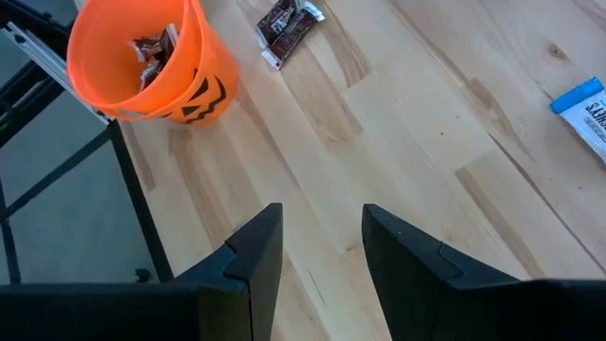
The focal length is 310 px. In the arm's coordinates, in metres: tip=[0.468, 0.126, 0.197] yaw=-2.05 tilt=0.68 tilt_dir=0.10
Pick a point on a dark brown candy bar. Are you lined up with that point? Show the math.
Dark brown candy bar: pixel (308, 17)
Spot straight below the gripper: (398, 225)
Error right in the picture ≈ -0.080 m
Error up in the picture ≈ 0.226 m
Picture right, in the arm's axes = (cos(yaw), sin(yaw)) = (cos(-2.05), sin(-2.05)) = (-0.461, -0.887)
Picture up, in the arm's axes = (-sin(yaw), cos(yaw)) = (0.887, -0.461)
Move = error right × picture right + error up × picture up = -0.080 × (-0.461, -0.887) + 0.226 × (0.887, -0.461) = (0.237, -0.033) m
Goal = tip + move = (0.468, 0.126) + (0.237, -0.033) = (0.705, 0.093) m
Length of the move = √(0.237² + (-0.033)²) = 0.239 m
Lined up (within 0.02 m)? 0.239 ≥ 0.02, so no
